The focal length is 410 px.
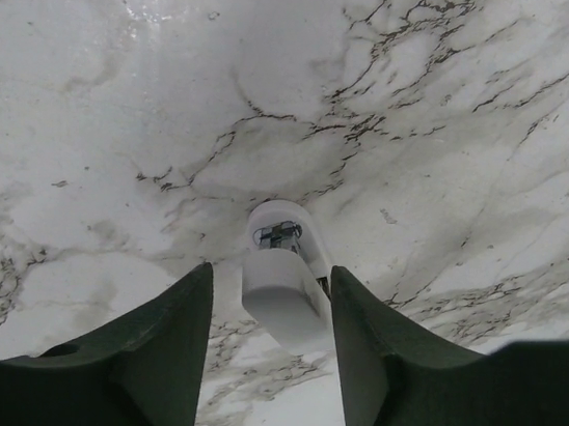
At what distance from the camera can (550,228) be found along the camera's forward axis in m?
0.17

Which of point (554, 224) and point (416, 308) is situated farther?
point (416, 308)

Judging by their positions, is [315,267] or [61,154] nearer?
[61,154]

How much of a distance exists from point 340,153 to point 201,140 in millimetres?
50

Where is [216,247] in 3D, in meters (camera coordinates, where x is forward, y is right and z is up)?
(0.178, -0.030, -0.015)

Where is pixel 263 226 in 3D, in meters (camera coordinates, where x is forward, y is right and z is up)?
(0.165, -0.009, -0.006)

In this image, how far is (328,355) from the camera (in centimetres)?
21.9

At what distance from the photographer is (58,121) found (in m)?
0.15

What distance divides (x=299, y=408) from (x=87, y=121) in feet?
0.67

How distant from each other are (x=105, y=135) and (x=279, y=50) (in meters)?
0.07

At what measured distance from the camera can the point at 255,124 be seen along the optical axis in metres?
0.14

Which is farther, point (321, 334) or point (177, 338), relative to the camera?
point (321, 334)

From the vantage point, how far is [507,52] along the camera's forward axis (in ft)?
0.42

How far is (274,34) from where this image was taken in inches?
5.00

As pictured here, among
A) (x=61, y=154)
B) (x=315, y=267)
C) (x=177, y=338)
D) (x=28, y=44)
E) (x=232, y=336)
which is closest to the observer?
(x=177, y=338)

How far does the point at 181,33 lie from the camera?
0.13m

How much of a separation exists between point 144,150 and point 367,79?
8.3cm

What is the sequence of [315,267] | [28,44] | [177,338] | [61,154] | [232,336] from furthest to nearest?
[232,336] → [315,267] → [61,154] → [28,44] → [177,338]

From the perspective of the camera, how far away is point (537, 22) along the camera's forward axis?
12.2 cm

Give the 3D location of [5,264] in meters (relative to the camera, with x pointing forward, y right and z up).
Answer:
(0.188, -0.130, -0.024)

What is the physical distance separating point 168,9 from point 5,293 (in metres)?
0.16

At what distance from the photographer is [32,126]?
0.15 metres

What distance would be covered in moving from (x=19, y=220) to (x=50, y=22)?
8.7cm
